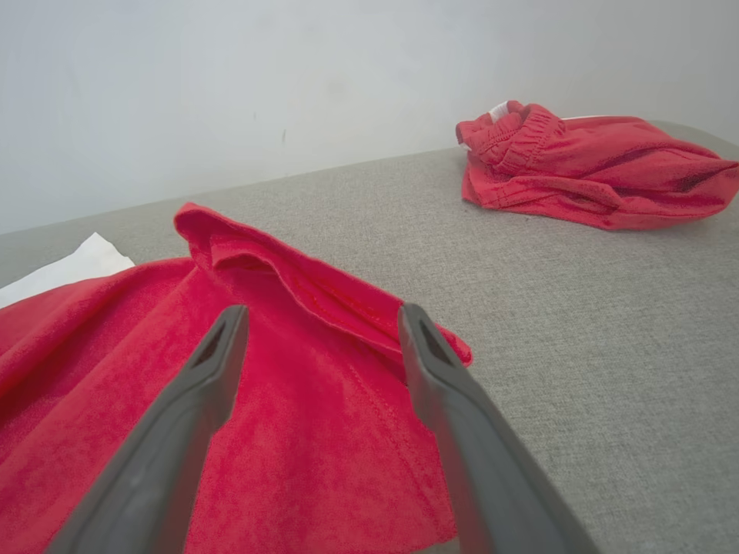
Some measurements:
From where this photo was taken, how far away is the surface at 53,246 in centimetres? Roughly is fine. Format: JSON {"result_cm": 32}
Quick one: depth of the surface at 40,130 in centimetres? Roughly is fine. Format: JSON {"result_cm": 47}
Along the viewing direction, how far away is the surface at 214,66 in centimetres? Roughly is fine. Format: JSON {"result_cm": 45}
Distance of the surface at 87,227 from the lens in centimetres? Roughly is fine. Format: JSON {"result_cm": 35}
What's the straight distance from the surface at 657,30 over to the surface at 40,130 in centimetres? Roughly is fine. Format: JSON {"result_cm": 81}
